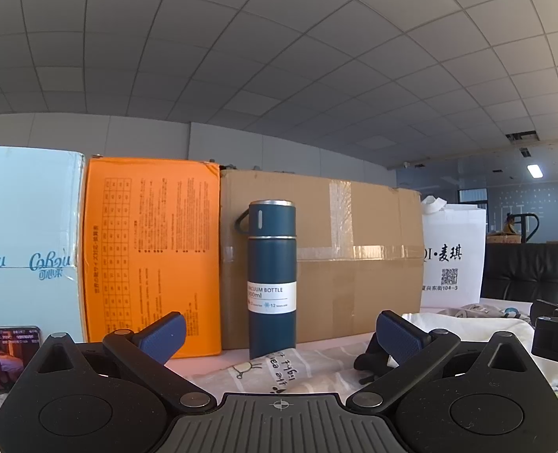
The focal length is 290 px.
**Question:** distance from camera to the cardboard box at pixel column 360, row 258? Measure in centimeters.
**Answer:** 50.1 centimeters

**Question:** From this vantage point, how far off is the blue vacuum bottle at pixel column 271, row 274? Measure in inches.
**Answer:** 14.3 inches

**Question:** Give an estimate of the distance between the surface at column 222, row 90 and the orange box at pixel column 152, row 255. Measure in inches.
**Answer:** 126.2 inches

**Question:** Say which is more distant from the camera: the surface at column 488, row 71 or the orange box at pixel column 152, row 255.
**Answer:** the surface at column 488, row 71

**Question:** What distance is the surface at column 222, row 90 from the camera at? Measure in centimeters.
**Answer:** 309.8 centimeters

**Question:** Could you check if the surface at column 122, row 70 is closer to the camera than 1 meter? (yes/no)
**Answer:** no

